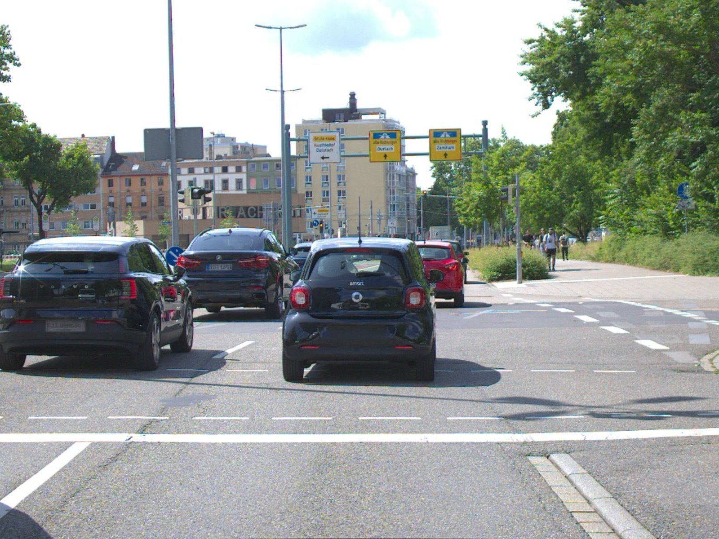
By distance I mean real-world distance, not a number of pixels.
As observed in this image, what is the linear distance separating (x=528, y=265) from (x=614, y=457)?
4181 cm

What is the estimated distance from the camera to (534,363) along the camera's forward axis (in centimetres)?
1895

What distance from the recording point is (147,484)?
31.4 ft

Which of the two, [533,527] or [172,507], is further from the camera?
[172,507]

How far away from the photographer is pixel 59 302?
16874 millimetres

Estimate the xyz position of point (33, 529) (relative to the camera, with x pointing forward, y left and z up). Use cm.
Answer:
(807, 171, -135)

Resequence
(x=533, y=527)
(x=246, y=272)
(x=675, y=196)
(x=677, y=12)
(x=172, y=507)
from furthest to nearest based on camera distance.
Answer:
(x=675, y=196), (x=677, y=12), (x=246, y=272), (x=172, y=507), (x=533, y=527)

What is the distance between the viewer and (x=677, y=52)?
52.2m

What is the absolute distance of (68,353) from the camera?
16.8 m

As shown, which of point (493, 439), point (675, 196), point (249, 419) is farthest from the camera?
point (675, 196)

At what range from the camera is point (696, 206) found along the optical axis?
54589mm

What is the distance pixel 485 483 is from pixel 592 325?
16041 mm

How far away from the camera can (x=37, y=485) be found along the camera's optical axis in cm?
956

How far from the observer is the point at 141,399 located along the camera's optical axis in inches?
577

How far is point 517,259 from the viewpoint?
173ft

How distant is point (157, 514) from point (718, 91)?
4413 cm

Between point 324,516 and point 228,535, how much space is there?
660 millimetres

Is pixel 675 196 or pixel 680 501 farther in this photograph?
pixel 675 196

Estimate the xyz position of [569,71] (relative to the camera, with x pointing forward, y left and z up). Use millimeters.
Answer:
(70832, -9662, 9048)

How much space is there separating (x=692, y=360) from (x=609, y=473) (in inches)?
379

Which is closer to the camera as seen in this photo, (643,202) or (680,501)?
(680,501)

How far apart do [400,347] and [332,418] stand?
2782 millimetres

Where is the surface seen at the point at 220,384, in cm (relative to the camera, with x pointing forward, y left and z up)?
(1621, 146, -121)
